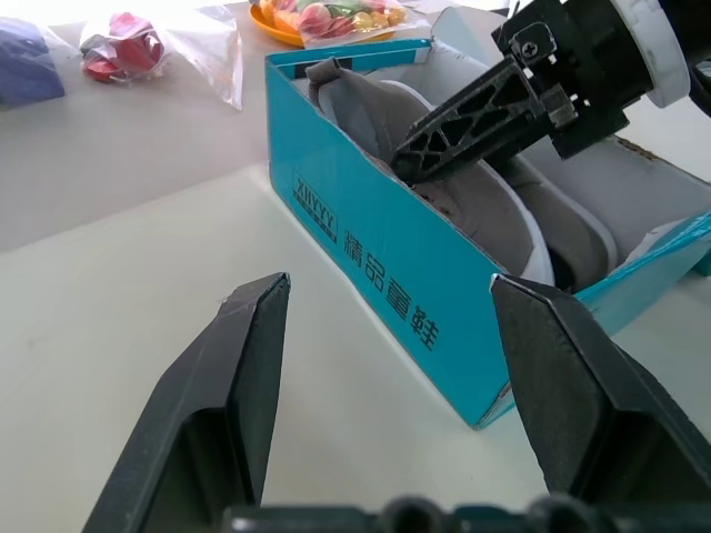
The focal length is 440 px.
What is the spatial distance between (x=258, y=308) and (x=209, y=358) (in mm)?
13

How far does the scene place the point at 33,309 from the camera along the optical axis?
8.77 inches

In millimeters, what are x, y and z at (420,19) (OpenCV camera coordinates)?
(81, -296, 518)

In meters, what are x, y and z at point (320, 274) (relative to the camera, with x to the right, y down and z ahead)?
(-0.019, 0.005, 0.256)

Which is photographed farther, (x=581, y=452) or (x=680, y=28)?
(x=680, y=28)

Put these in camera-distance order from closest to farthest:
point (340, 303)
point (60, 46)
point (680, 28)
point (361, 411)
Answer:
point (680, 28)
point (361, 411)
point (340, 303)
point (60, 46)

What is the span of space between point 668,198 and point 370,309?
157 millimetres

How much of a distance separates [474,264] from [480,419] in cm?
7.5

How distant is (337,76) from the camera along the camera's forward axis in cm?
23.1

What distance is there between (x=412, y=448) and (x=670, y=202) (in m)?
0.170

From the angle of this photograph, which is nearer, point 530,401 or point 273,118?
point 530,401

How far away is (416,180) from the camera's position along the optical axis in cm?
21.3

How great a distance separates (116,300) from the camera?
0.758ft

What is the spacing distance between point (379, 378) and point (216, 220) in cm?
14.8

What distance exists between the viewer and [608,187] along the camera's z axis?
0.740 feet

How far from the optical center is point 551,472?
2.89 inches

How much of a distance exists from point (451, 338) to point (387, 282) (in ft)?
0.145

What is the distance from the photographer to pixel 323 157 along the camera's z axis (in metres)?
0.222

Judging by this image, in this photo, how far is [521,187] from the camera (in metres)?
0.226

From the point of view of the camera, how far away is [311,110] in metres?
0.216

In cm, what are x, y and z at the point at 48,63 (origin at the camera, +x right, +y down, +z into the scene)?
(-24.6, -16.4, 34.9)

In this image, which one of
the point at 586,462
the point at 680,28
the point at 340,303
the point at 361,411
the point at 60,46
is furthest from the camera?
the point at 60,46

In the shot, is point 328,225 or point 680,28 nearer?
point 680,28
